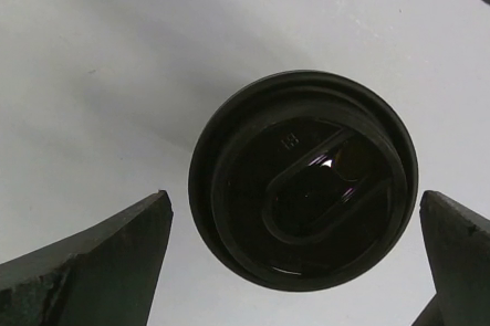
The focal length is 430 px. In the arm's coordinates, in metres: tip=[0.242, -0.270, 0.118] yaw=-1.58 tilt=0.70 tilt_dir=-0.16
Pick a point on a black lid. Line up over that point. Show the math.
Black lid: pixel (303, 170)
Where the gripper would land: (292, 198)
Offset right in the image ~ 0.004 m
Offset up in the image ~ 0.010 m
Image right, in the arm's axes = (cos(yaw), sin(yaw)) = (cos(-1.58), sin(-1.58)) = (-0.009, -1.000)
Image up, in the arm's axes = (-sin(yaw), cos(yaw)) = (1.000, -0.009)
Move = offset right * image right + offset up * image up = 0.004 * (-0.009, -1.000) + 0.010 * (1.000, -0.009) = (0.010, -0.004) m
Goal = tip + move = (0.242, -0.270) + (0.010, -0.004) = (0.252, -0.274) m
Distance to move = sqrt(0.010**2 + (-0.004)**2) = 0.011 m
Lined up before the move (within 0.02 m)? 0.011 < 0.02, so yes
